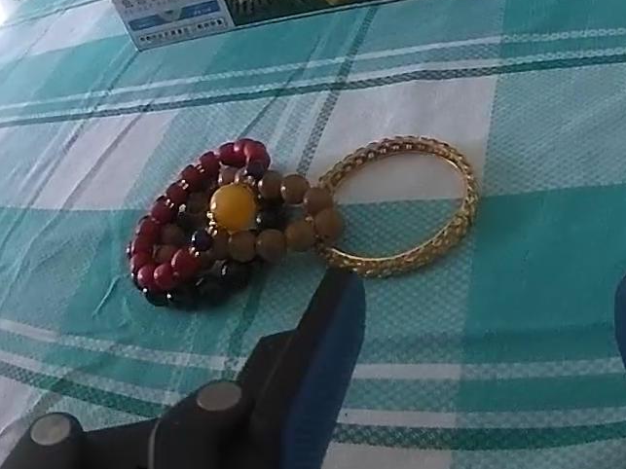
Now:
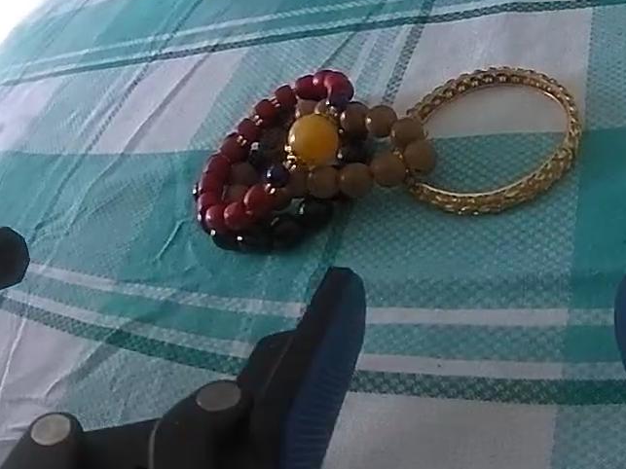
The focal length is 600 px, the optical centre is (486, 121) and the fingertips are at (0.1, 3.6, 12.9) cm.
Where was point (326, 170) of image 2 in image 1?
[245, 235]
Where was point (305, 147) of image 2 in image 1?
[225, 214]
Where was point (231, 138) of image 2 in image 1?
[160, 201]
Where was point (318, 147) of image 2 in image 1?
[237, 214]
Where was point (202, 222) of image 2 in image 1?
[134, 280]
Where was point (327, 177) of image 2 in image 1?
[245, 242]
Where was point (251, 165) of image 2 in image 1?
[179, 227]
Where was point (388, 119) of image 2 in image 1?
[302, 187]
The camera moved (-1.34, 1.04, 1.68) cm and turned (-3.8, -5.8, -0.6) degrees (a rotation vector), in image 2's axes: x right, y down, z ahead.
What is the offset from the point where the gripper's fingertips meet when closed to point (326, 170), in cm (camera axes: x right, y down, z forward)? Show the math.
In image 1: (245, 235)
Lens distortion: too large to triangulate
Depth by eye ≈ 19.2 cm
Right of the camera ≈ -5.3 cm
Down from the camera ≈ 1.6 cm
Offset = (right, down, depth) − fingertips = (-5.3, 1.6, 19.2) − (0.1, 3.6, 12.9) = (-5.4, -2.0, 6.3) cm
Would the fingertips close on that exact spot? no
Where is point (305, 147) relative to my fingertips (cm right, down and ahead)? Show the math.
In image 1: (225, 214)
Lens distortion: too large to triangulate
Depth by eye ≈ 18.9 cm
Right of the camera ≈ -5.9 cm
Down from the camera ≈ 0.8 cm
Offset = (right, down, depth) − fingertips = (-5.9, 0.8, 18.9) − (0.1, 3.6, 12.9) = (-6.0, -2.8, 6.0) cm
Would the fingertips close on that exact spot? no
